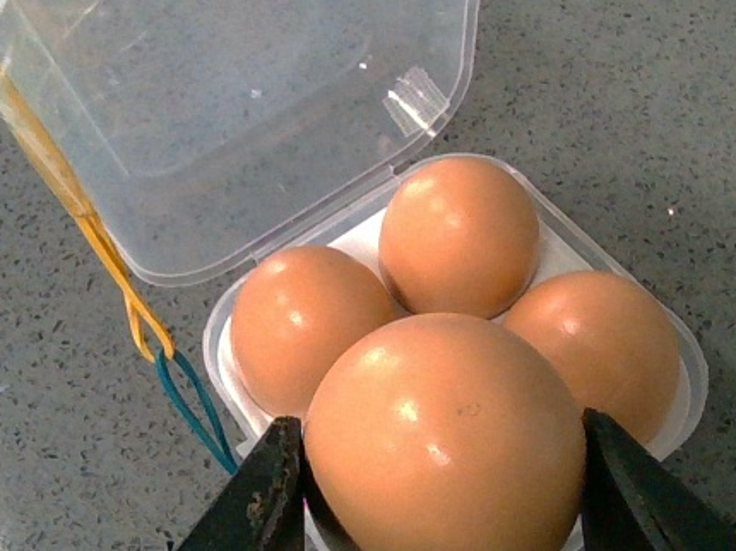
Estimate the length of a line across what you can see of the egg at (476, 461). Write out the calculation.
Real span ≈ 3.6 cm
Edge pixels: (308, 461), (584, 461)
Span in pixels = 584 - 308 = 276 px
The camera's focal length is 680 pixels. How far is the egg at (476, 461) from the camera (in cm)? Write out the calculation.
Distance from the camera = focal length × real span / span in pixels = 680 × 3.6 / 276 = 8.9 cm
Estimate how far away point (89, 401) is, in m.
0.212
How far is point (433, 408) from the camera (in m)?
0.085
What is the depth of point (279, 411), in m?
0.161
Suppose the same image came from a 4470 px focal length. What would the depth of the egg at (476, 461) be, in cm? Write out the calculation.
Distance from the camera = focal length × real span / span in pixels = 4470 × 3.6 / 276 = 58.3 cm
